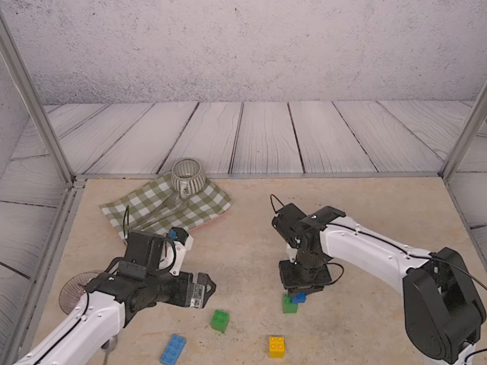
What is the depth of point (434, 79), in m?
1.028
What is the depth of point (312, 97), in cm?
107.6
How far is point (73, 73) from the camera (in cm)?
101.2
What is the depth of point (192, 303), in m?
0.761
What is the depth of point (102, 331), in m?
0.559
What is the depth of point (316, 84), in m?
1.045
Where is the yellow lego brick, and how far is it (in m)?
(276, 345), 0.855 m
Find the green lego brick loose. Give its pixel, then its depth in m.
(219, 319), 0.900 m
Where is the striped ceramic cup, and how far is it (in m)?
(188, 178), 1.131 m
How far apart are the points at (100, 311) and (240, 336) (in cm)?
43.4
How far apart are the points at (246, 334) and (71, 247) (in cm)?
52.7
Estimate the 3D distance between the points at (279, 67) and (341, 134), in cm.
29.1
